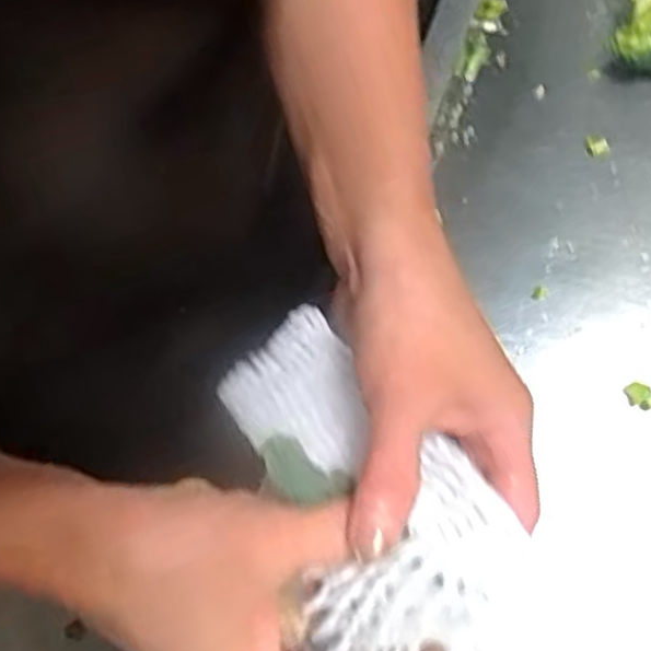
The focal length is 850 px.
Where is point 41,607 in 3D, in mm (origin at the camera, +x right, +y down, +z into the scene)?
(-399, 401, 1248)

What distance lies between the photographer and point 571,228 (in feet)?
1.681

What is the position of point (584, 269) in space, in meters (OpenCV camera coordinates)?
(0.159, -0.034, 0.503)

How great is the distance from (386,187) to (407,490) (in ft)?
0.370

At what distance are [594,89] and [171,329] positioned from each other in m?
0.314

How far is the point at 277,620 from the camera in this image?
28.6 cm

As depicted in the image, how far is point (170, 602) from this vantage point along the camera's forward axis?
275mm

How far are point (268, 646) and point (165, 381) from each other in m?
0.217

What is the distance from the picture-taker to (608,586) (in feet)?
1.514

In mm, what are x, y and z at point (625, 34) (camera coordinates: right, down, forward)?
(189, -184, 516)

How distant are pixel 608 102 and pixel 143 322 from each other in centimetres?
32.6

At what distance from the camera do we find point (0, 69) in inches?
10.94

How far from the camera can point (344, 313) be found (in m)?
0.333

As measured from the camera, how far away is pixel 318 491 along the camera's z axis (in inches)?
12.71

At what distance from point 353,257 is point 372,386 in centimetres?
5.4

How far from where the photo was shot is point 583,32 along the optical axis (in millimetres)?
558

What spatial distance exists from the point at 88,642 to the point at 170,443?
0.905 m

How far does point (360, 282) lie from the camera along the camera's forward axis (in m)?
0.314
